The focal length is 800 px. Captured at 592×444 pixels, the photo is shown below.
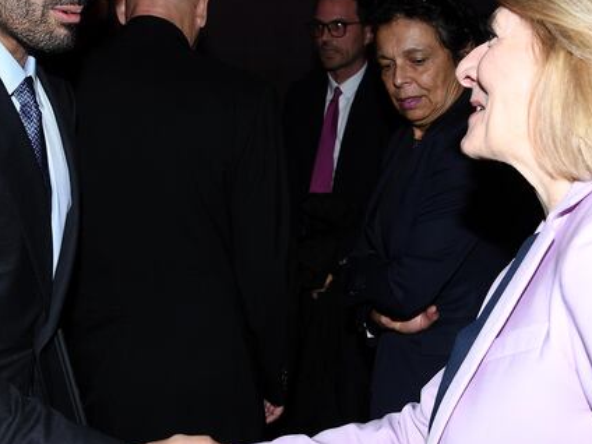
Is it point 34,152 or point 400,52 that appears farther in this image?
point 400,52

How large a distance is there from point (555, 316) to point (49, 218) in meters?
1.03

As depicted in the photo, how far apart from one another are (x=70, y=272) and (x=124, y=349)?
2.25 ft

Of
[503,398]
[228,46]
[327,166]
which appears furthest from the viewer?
[228,46]

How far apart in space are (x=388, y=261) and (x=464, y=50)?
0.77 meters

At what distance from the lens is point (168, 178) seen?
90.6 inches

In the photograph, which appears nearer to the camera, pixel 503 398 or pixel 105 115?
pixel 503 398

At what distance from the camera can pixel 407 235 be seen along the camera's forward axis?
7.86ft

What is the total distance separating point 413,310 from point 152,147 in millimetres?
884

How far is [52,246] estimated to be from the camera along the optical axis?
1.65 meters

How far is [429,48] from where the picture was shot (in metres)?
2.59

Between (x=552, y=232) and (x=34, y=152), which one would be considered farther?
(x=34, y=152)

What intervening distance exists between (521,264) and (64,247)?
978mm

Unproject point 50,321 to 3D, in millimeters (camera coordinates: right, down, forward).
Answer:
(-499, 203, 1653)

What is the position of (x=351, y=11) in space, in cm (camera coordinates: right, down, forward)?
(30, -115, 434)

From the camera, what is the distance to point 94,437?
1626 millimetres

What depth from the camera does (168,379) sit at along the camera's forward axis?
2.34 metres

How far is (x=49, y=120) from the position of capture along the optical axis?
1.86 m

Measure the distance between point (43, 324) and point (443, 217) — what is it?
1.17 m

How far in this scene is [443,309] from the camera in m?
2.37

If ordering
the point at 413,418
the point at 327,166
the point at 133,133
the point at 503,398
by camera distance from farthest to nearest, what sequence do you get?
1. the point at 327,166
2. the point at 133,133
3. the point at 413,418
4. the point at 503,398

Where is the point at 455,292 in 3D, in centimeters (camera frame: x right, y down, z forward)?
(47, 21, 235)

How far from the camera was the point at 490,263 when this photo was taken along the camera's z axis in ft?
7.76
